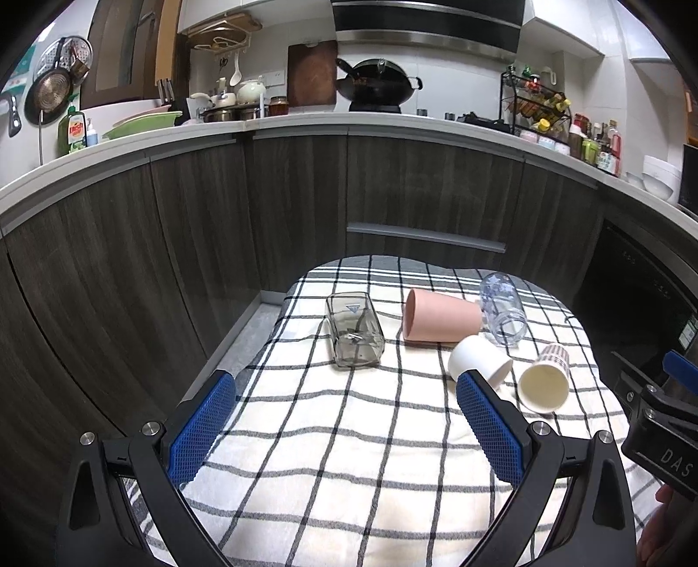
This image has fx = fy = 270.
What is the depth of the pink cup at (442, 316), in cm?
37.1
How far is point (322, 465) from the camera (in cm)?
22.4
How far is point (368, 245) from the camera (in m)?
0.940
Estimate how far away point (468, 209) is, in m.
0.789
